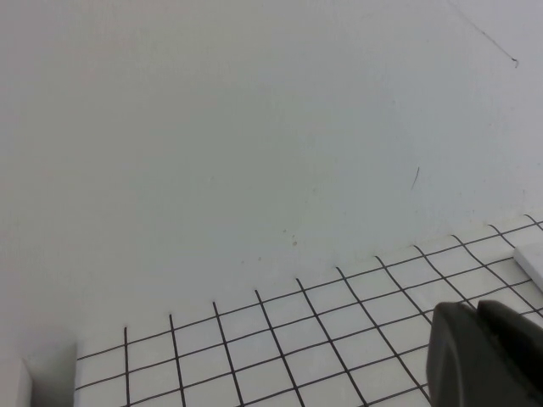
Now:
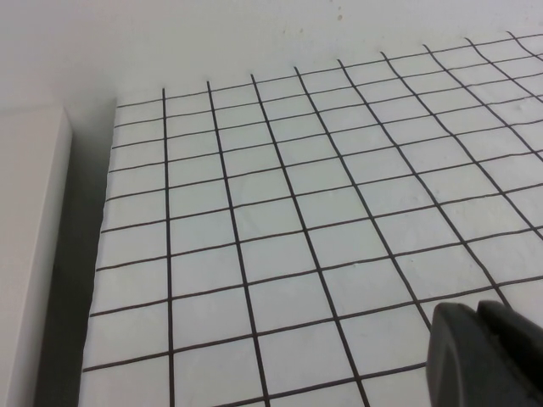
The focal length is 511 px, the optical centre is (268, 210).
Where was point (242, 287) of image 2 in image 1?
out of view
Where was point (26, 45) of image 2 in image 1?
out of view
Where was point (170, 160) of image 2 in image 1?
out of view
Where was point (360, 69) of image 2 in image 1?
[320, 289]
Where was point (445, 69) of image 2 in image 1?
[401, 287]
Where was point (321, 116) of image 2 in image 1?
[287, 358]
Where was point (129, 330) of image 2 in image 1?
out of view
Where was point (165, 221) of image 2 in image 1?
out of view
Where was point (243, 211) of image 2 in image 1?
out of view
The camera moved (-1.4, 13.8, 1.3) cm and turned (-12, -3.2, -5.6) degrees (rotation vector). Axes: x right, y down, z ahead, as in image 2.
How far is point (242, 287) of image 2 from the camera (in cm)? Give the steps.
Same point in image 1: out of view, so can't triangulate
Depth by eye ≈ 35.5 cm
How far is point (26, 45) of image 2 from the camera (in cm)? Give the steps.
Same point in image 1: out of view, so can't triangulate
Depth by eye ≈ 55.2 cm
